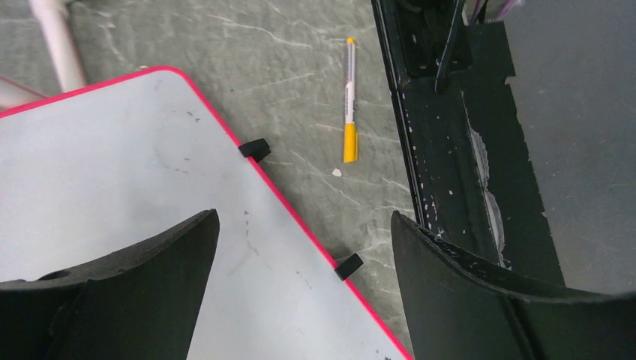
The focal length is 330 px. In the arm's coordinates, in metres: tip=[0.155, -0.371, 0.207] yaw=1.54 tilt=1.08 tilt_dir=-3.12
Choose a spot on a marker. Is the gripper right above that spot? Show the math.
Marker: at (349, 149)
Spot straight below the gripper: (329, 234)
Error right in the picture ≈ 0.021 m
Error up in the picture ≈ 0.088 m
Picture right, in the arm's axes = (cos(yaw), sin(yaw)) = (cos(1.54), sin(1.54)) = (0.031, 1.000)
Picture up, in the arm's axes = (-sin(yaw), cos(yaw)) = (-1.000, 0.031)
Move = error right × picture right + error up × picture up = 0.021 × (0.031, 1.000) + 0.088 × (-1.000, 0.031) = (-0.087, 0.024) m
New position = tip + move = (0.155, -0.371) + (-0.087, 0.024) = (0.068, -0.347) m
Length of the move = √((-0.087)² + 0.024²) = 0.090 m
Lined up (within 0.02 m)? 0.090 ≥ 0.02, so no
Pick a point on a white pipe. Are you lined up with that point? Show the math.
White pipe: at (54, 20)
Spot straight below the gripper: (329, 234)
Error right in the picture ≈ -0.322 m
Error up in the picture ≈ 0.241 m
Picture right, in the arm's axes = (cos(yaw), sin(yaw)) = (cos(1.54), sin(1.54)) = (0.031, 1.000)
Picture up, in the arm's axes = (-sin(yaw), cos(yaw)) = (-1.000, 0.031)
Move = error right × picture right + error up × picture up = -0.322 × (0.031, 1.000) + 0.241 × (-1.000, 0.031) = (-0.251, -0.315) m
New position = tip + move = (0.155, -0.371) + (-0.251, -0.315) = (-0.096, -0.686) m
Length of the move = √((-0.251)² + (-0.315)²) = 0.403 m
Lined up (within 0.02 m)? 0.403 ≥ 0.02, so no
